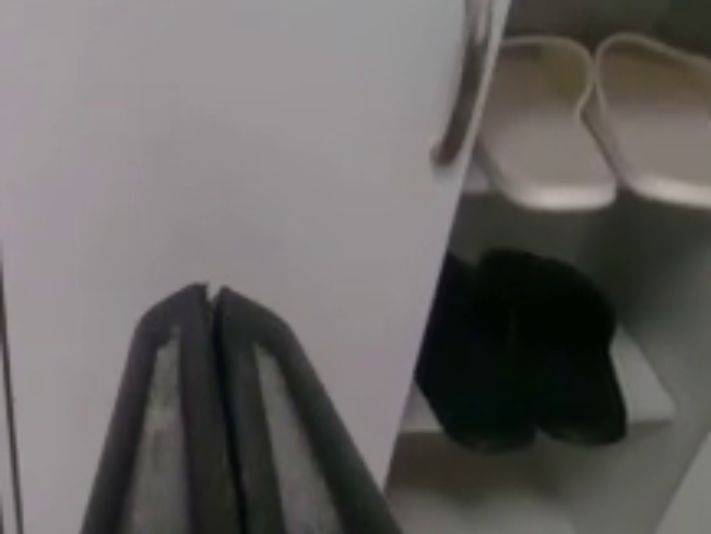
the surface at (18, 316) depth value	57.5 cm
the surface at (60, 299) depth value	57.8 cm
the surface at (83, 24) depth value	48.8 cm
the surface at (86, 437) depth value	64.7 cm
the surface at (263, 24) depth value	51.7 cm
